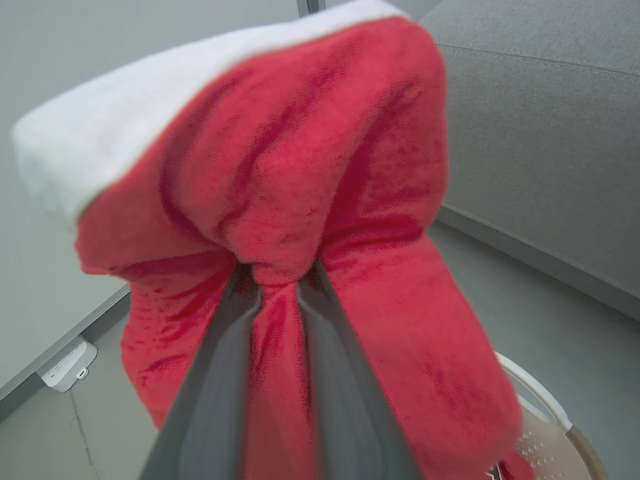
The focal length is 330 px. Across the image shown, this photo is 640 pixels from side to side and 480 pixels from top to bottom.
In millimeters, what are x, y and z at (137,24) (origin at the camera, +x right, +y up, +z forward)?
(-248, 296, 407)

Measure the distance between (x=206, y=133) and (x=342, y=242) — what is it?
47mm

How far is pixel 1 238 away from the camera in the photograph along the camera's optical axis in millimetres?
400

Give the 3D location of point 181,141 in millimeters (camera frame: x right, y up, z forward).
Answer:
(-29, 21, 64)

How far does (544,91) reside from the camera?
334 mm

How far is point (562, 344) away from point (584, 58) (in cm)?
37.1

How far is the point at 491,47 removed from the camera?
362 millimetres

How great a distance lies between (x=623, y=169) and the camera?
0.317 metres

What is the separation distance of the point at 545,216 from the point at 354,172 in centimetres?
41.1

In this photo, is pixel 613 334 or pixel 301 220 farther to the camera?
pixel 613 334

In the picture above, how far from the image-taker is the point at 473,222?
0.503 m

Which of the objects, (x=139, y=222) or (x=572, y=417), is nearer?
(x=139, y=222)

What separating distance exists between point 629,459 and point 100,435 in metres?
0.729

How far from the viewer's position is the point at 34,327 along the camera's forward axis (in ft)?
1.609

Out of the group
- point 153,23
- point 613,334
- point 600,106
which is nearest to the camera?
point 600,106

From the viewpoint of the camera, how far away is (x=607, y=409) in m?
0.425

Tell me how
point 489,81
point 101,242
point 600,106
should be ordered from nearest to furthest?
point 101,242
point 600,106
point 489,81

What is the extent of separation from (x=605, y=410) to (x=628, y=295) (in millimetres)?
149

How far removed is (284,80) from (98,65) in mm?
483

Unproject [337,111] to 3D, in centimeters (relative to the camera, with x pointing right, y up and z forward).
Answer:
(0.4, 2.7, 6.8)

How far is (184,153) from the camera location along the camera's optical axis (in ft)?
0.214

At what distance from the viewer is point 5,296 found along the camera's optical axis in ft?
1.429

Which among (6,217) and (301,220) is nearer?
(301,220)
